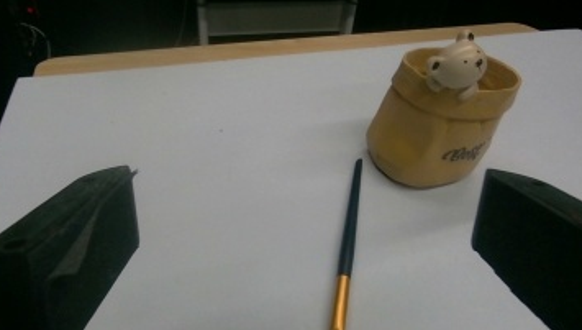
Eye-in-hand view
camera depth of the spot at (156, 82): 345 mm
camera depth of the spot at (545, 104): 387 mm
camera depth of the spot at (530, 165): 297 mm
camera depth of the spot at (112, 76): 345 mm
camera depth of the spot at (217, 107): 320 mm
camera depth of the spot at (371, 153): 271 mm
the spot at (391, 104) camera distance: 251 mm
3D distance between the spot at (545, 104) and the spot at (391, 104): 241 mm
